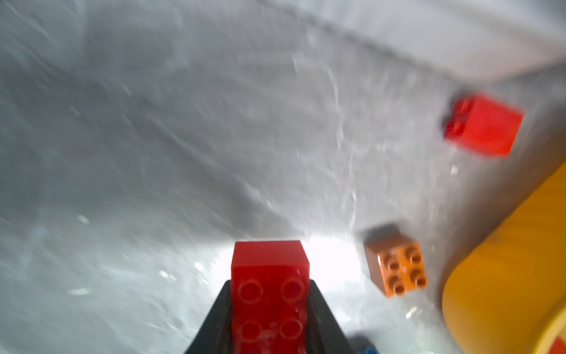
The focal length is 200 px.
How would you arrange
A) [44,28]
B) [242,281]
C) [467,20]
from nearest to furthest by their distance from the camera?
[242,281], [467,20], [44,28]

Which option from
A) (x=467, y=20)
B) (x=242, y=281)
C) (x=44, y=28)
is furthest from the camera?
(x=44, y=28)

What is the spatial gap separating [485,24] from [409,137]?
0.222ft

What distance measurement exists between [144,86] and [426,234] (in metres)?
0.241

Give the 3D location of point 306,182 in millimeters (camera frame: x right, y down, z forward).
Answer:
(25, 3, 151)

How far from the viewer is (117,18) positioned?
0.140 meters

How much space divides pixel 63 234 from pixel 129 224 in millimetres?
49

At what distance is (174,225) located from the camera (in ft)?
0.489

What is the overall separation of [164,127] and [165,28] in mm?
65

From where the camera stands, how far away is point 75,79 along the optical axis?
141 millimetres

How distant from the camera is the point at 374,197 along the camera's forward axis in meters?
0.155

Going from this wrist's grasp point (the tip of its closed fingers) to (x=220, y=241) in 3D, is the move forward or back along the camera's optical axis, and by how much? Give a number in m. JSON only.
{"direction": "forward", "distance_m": 0.057}

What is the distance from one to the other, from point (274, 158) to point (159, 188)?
0.087 m

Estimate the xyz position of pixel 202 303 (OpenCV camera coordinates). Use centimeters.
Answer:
(-5.5, 9.1, 15.3)

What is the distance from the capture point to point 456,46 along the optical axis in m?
0.121

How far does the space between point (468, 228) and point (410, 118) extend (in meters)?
0.097

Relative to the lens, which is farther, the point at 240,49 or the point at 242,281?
the point at 240,49

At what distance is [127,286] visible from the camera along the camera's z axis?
150mm

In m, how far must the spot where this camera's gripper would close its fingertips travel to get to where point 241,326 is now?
0.023

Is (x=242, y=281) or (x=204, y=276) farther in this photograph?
(x=204, y=276)

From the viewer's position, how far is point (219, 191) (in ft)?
0.490

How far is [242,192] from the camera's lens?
0.492ft

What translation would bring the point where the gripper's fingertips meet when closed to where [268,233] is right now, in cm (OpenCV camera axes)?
(-0.3, -1.1, 5.8)

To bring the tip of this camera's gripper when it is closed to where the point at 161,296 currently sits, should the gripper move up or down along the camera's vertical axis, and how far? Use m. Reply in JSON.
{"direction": "down", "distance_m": 0.033}

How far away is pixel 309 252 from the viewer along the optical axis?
0.507 feet

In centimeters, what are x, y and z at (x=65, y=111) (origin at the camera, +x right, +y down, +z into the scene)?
(-14.9, -4.5, 14.2)

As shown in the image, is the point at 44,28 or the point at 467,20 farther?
the point at 44,28
